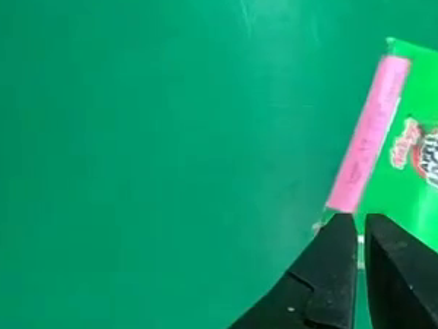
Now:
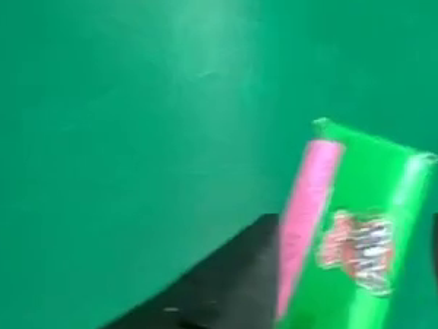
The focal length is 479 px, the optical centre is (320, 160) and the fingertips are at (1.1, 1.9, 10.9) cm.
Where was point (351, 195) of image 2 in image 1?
[419, 105]
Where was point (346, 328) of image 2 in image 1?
[416, 222]
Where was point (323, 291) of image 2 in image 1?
[394, 189]
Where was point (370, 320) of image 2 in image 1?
out of view
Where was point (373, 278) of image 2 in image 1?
out of view
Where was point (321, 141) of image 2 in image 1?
[392, 56]
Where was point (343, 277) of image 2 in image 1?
[413, 177]
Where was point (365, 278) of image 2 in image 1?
[434, 179]
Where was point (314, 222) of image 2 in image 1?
[385, 129]
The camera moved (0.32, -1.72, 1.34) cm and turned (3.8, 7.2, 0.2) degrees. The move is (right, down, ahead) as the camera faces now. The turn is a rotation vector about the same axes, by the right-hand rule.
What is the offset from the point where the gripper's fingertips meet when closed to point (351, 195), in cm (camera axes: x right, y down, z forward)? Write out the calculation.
Same point in image 1: (419, 105)
Lens distortion: small
Without the rotation = (419, 105) rotated by (-3.8, -7.2, -0.2) degrees = (357, 137)
Disparity in y = 137 − 195 = -58 px
Pixels from centre = 137 − 160 = -23 px
Depth = (focal length × move down − pixels from centre × move ahead) / disparity = (479 × (-1.72) − (-23) × 1.34) / (-58) = (-823.88 − (-30.82)) / (-58) = -793.06 / (-58) = 13.7 cm
Right of the camera = (x − centre x) × depth / focal length = (351 − 320) × 13.7 / 479 = 0.9 cm
Down from the camera = (y − centre y) × depth / focal length = (195 − 160) × 13.7 / 479 = 1.0 cm
Offset = (right, down, depth) − fingertips = (0.9, 1.0, 13.7) − (1.1, 1.9, 10.9) = (-0.2, -0.9, 2.8) cm
If I closed now, would that point be between the fingertips? no
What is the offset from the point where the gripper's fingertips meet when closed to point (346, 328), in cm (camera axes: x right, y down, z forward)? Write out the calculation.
Same point in image 1: (416, 222)
Lens distortion: small
Without the rotation = (416, 222) rotated by (-3.8, -7.2, -0.2) degrees = (356, 253)
Disparity in y = 253 − 328 = -75 px
Pixels from centre = 253 − 160 = 93 px
Depth = (focal length × move down − pixels from centre × move ahead) / disparity = (479 × (-1.72) − 93 × 1.34) / (-75) = (-823.88 − 124.62) / (-75) = -948.5 / (-75) = 12.6 cm
Right of the camera = (x − centre x) × depth / focal length = (346 − 320) × 12.6 / 479 = 0.7 cm
Down from the camera = (y − centre y) × depth / focal length = (328 − 160) × 12.6 / 479 = 4.4 cm
Offset = (right, down, depth) − fingertips = (0.7, 4.4, 12.6) − (1.1, 1.9, 10.9) = (-0.4, 2.5, 1.7) cm
If I closed now, would that point be between the fingertips? no
